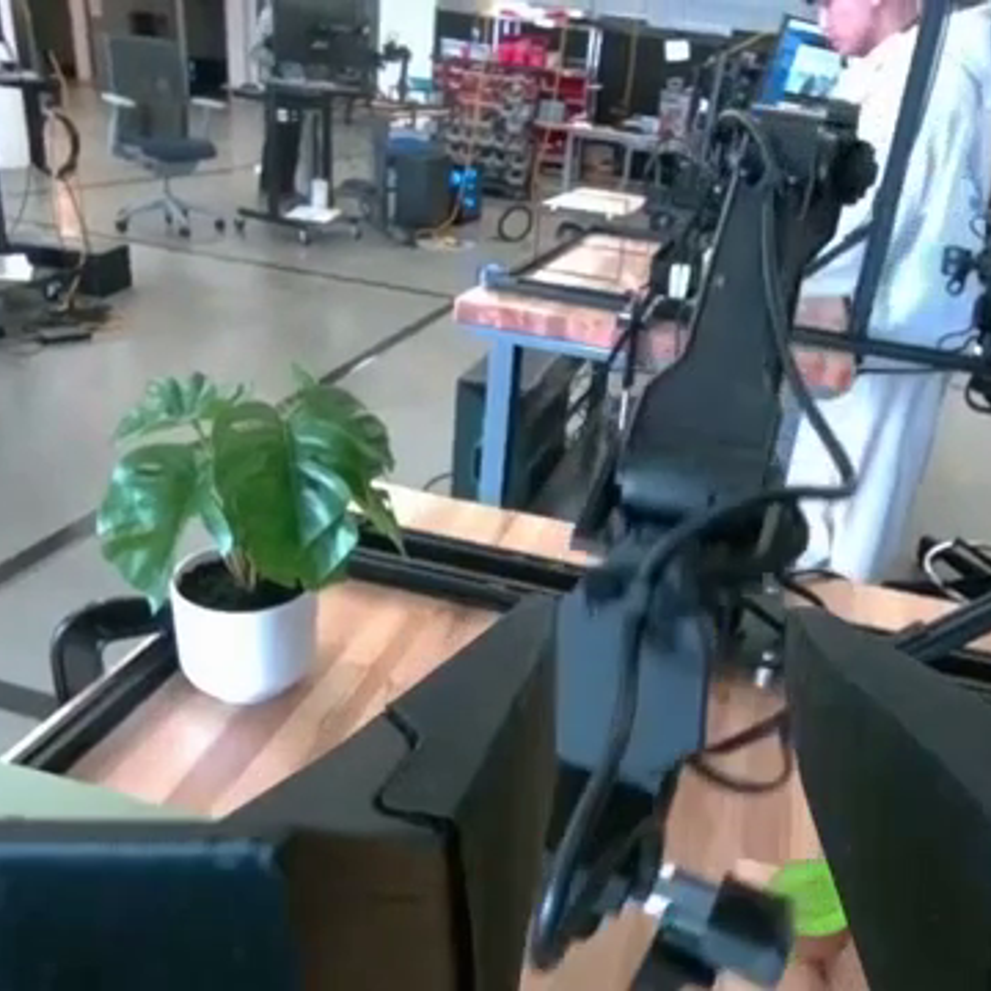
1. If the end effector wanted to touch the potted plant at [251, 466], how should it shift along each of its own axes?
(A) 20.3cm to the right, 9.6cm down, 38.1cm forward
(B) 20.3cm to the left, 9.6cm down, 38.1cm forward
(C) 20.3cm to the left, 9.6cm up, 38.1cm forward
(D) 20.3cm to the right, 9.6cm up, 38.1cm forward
B
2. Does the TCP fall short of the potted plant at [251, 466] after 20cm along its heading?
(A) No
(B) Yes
B
